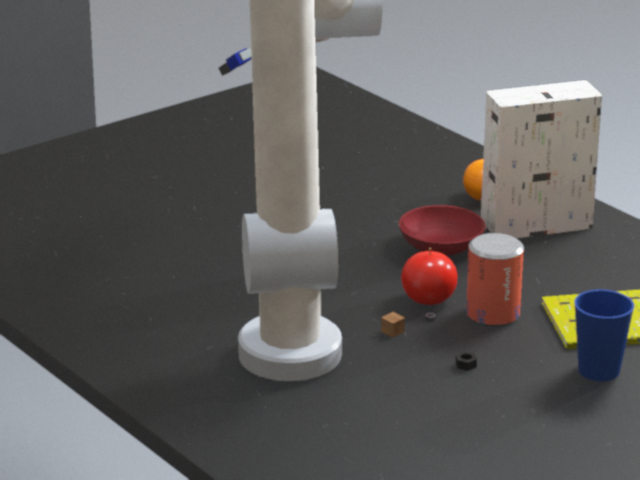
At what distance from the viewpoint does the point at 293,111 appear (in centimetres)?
244.7

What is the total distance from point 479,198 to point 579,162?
19.2 centimetres

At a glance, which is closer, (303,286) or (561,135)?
(303,286)

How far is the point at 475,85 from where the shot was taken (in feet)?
19.24

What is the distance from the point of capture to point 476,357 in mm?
2578

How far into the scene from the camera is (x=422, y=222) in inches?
115.29

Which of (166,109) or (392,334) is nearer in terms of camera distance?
(392,334)

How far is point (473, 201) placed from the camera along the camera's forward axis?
303.7 cm

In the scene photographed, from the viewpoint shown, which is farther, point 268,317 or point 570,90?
point 570,90

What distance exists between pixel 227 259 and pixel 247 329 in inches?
10.88

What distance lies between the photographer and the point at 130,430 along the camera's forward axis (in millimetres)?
2481

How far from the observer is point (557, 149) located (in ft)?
9.43

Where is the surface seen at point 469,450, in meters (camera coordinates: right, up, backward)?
(0.184, -0.259, -2.402)

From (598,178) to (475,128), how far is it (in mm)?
457

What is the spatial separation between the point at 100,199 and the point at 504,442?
900 mm

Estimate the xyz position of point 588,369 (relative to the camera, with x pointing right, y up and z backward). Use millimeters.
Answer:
(350, -169, -2547)

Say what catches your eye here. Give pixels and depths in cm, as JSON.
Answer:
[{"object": "box", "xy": [540, 159], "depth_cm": 287.3}, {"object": "nut", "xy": [466, 361], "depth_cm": 256.9}]

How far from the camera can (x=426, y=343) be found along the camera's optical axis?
2639 mm
